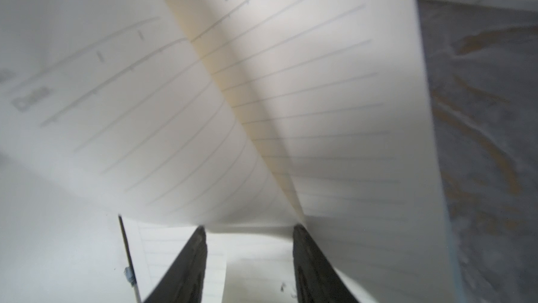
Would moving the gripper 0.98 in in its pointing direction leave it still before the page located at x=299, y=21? no
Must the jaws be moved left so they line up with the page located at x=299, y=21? no
